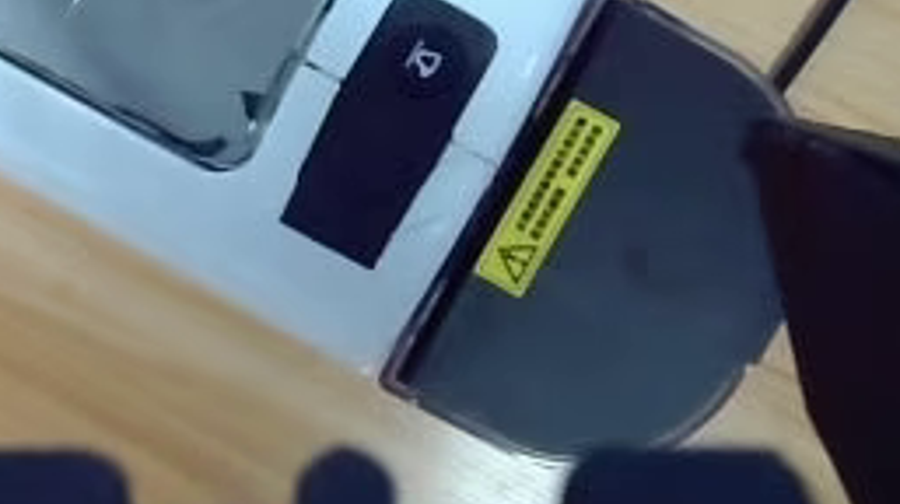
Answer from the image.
Prompt: Tell me if the black button at pixel 407,85 would slide into a 4 cm opening without touching the sides. Answer yes or no.
Response: Yes

Prompt: how long is the thing, the black button at pixel 407,85
Use centimeters. Tell me briefly.
Response: I'd say 4.8 cm.

